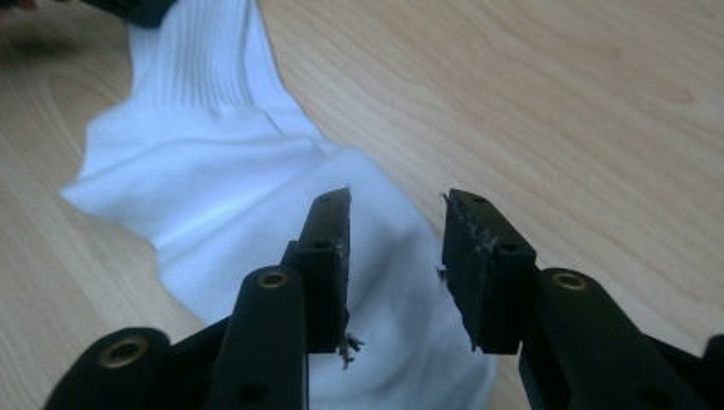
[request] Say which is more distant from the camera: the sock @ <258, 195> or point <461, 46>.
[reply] Point <461, 46>.
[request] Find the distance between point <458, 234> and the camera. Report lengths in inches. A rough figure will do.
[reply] 4 inches.
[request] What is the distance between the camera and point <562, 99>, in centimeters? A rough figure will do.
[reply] 19 centimeters.
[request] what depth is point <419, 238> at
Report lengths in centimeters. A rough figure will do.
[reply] 16 centimeters.
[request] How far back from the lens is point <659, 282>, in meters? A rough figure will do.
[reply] 0.16 meters.
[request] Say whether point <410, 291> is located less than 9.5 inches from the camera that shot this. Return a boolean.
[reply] True
